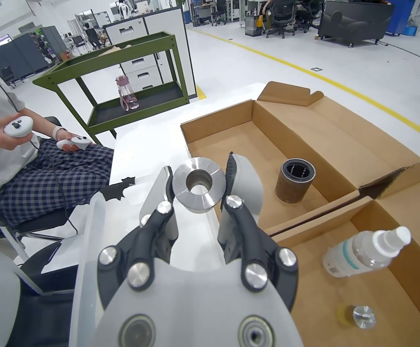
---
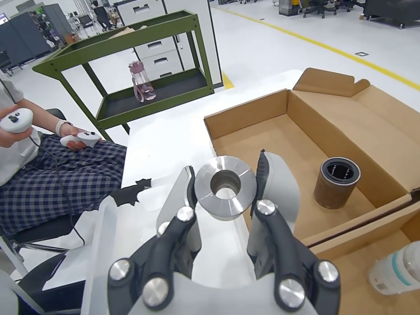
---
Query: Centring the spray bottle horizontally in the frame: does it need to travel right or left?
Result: left
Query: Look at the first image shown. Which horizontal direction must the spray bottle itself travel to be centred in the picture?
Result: left
